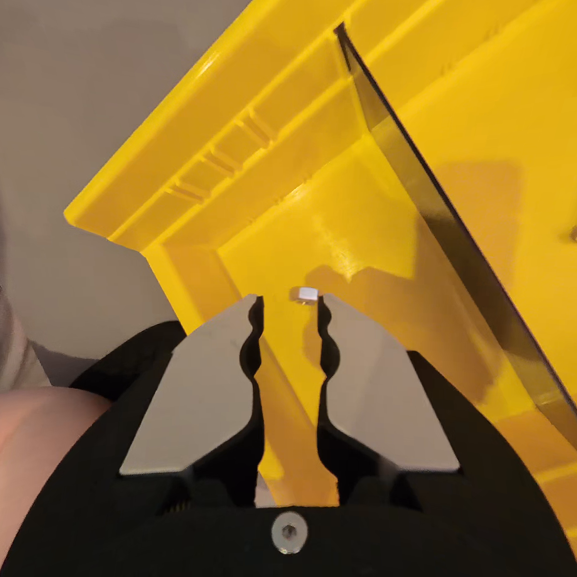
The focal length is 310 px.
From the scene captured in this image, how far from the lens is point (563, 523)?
10.2cm

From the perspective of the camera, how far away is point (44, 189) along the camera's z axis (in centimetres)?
29.9

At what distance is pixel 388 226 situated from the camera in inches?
7.47

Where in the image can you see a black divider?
(445, 226)

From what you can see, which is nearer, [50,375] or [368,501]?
[368,501]

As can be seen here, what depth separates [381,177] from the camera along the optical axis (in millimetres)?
191

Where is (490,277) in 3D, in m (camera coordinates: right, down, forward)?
(0.075, -0.004, 0.114)

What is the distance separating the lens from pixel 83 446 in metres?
0.07

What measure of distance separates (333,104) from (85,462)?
16.8 centimetres

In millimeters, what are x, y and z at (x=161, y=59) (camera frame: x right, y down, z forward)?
(-92, -166, 245)

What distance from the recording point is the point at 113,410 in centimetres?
7.5

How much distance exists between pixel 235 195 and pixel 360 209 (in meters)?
0.08

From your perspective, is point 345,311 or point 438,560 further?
point 345,311

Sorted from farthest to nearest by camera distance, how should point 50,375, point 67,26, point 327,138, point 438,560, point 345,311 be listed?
point 50,375 > point 67,26 > point 327,138 > point 345,311 > point 438,560

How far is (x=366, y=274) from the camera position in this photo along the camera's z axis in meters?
0.20

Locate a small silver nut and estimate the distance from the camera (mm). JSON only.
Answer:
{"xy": [304, 295], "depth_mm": 194}

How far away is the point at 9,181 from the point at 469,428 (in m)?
0.42

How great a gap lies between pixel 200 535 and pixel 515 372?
0.19 m

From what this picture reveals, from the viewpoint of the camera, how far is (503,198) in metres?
0.17
